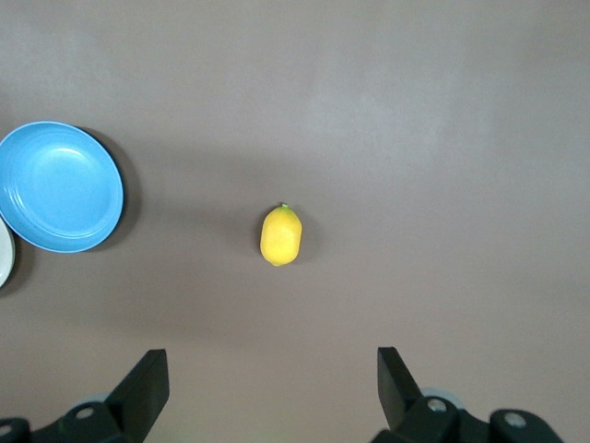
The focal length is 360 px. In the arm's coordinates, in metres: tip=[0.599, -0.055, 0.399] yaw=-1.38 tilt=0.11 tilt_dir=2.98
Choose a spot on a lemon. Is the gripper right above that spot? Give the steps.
Lemon: pixel (281, 226)
Spot straight below the gripper: (297, 205)
Gap right in the picture ≈ -0.020 m
Gap up in the picture ≈ -0.020 m
Picture right, in the arm's axes = (cos(yaw), sin(yaw)) = (cos(-1.38), sin(-1.38)) = (0.190, -0.982)
Picture up, in the arm's axes = (-sin(yaw), cos(yaw)) = (0.982, 0.190)
Move = gap right · picture right + gap up · picture up = -0.020 · (0.190, -0.982) + (-0.020) · (0.982, 0.190) = (-0.023, 0.016) m
Target = tip + move = (0.599, -0.055) + (-0.023, 0.016) = (0.576, -0.039) m
Length of the move = √((-0.023)² + 0.016²) = 0.028 m
Lined up (within 0.02 m)? 0.028 ≥ 0.02, so no
